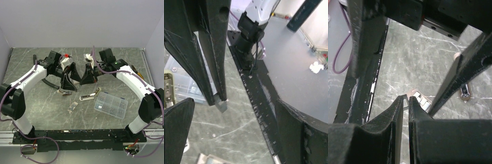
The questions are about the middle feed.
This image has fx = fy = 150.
The distance from the fingertips to the staples at 220,105 is 0.5 inches.
